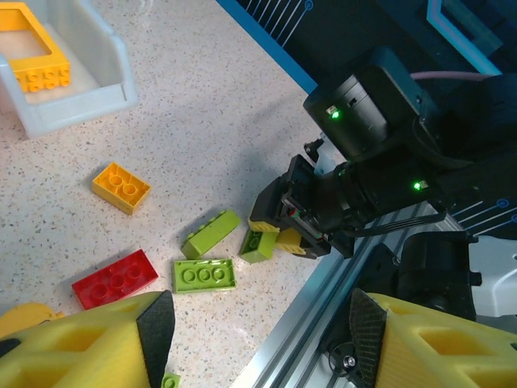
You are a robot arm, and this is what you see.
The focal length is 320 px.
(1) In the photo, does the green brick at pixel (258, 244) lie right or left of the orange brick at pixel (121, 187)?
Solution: right
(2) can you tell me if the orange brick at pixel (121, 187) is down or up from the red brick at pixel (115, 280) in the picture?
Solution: up
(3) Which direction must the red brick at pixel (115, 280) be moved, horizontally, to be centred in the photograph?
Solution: right
